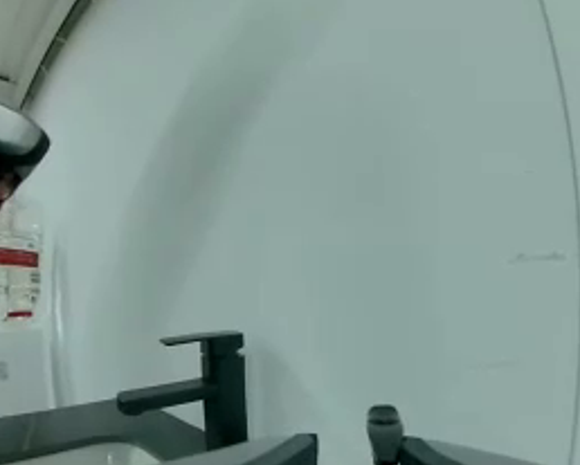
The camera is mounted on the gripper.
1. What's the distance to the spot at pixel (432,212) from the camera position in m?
0.311
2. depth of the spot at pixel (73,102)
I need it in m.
1.595
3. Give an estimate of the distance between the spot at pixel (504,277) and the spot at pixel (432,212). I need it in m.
0.094
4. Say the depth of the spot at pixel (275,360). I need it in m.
0.424
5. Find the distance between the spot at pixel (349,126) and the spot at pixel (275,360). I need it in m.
0.305
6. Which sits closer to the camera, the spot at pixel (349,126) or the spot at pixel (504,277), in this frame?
spot at pixel (504,277)
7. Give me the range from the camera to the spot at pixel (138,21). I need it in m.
1.100
